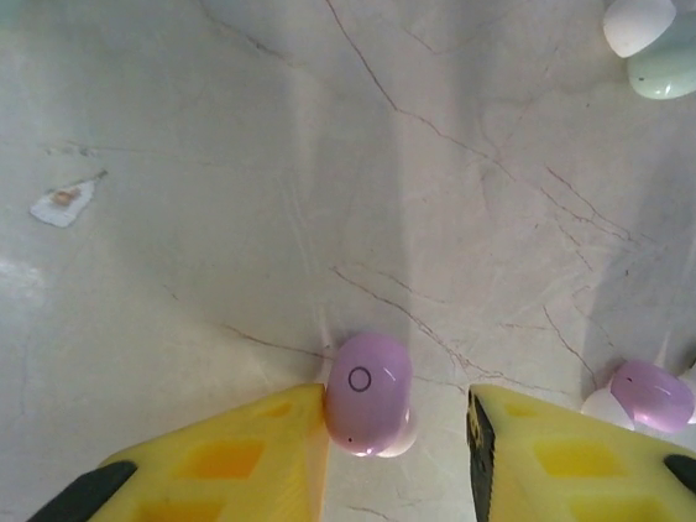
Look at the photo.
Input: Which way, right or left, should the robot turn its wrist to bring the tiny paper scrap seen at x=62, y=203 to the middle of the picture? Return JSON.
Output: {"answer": "left"}
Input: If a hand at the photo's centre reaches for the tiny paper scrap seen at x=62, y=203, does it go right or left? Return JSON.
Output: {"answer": "left"}
